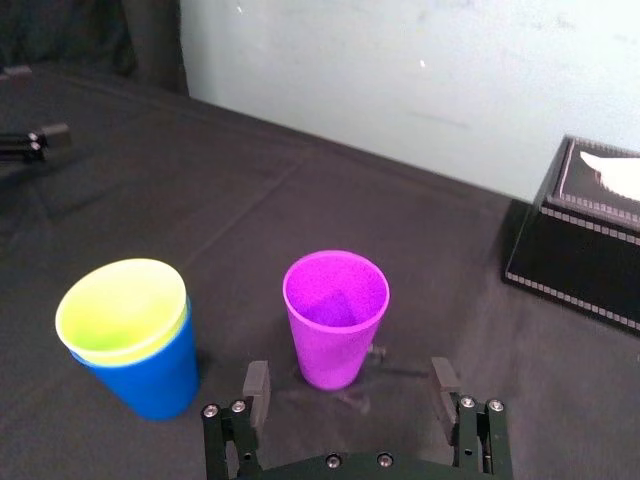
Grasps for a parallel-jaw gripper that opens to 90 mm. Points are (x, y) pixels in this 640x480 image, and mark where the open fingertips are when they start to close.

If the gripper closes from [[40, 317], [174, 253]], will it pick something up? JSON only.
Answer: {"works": false, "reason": "slips"}

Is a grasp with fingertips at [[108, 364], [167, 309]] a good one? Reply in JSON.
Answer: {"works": false, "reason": "too_narrow"}

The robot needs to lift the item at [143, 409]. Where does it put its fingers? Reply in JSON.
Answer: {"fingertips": [[55, 373], [207, 301]]}

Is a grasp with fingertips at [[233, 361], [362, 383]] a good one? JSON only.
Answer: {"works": false, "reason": "slips"}

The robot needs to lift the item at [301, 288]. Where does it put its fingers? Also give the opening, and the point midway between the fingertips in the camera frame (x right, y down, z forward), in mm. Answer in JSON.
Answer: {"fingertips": [[267, 310], [399, 324]], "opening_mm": 85, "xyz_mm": [6, 46, 255]}

